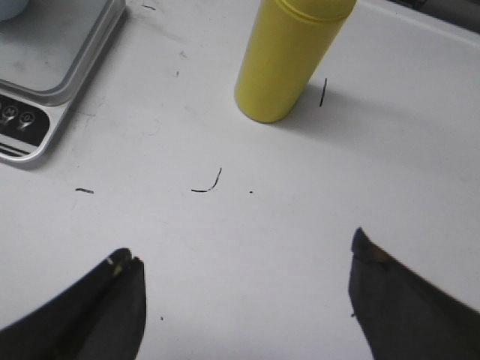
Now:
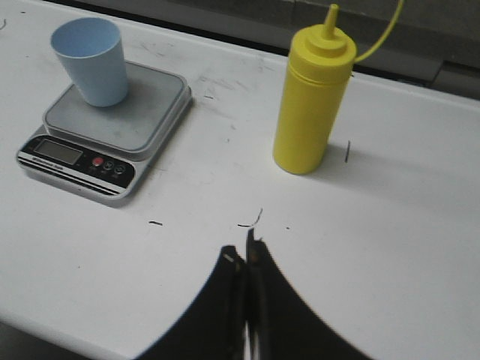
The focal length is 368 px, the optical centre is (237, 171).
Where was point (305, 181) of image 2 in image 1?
[273, 131]
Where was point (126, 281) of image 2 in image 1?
[49, 271]
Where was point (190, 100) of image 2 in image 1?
[124, 10]
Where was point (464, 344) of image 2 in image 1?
hidden
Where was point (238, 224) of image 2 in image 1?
[192, 189]
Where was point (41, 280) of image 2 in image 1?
out of view
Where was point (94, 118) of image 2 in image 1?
out of view
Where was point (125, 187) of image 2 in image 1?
[37, 144]
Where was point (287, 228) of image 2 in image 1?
[250, 192]
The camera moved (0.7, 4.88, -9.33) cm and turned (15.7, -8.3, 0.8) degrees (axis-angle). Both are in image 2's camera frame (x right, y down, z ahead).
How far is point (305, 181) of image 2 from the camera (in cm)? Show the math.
In image 1: (273, 131)
Lens distortion: small
Corrected for the turn = (273, 131) rotated by (-15.7, 8.3, -0.8) degrees = (329, 232)
Disparity in y = 232 - 181 = 51 px
Pixels from centre = 232 - 171 = 61 px
Depth = (focal length * move down - pixels from centre * move ahead) / disparity = (368 * 4.88 - 61 * (-9.33)) / 51 = (1795.84 - (-569.13)) / 51 = 2364.97 / 51 = 46.4 cm
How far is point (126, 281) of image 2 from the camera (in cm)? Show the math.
In image 1: (49, 271)
Lens distortion: small
Corrected for the turn = (49, 271) rotated by (-15.7, 8.3, -0.8) degrees = (97, 383)
Disparity in y = 383 - 281 = 102 px
Pixels from centre = 383 - 171 = 212 px
Depth = (focal length * move down - pixels from centre * move ahead) / disparity = (368 * 4.88 - 212 * (-9.33)) / 102 = (1795.84 - (-1977.96)) / 102 = 3773.8 / 102 = 37.0 cm
